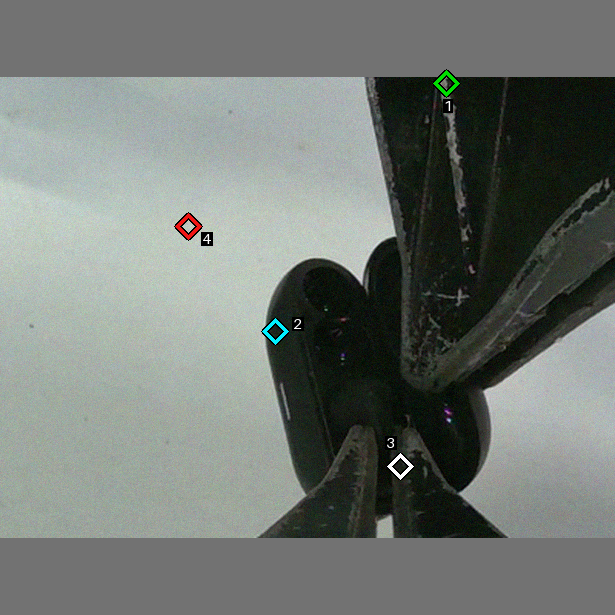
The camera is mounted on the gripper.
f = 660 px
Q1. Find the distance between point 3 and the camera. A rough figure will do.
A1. 0.11 m

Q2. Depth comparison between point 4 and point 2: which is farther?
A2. point 4

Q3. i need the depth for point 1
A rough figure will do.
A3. 0.11 m

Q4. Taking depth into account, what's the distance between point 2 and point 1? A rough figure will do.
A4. 0.08 m

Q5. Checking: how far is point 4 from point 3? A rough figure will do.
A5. 0.37 m

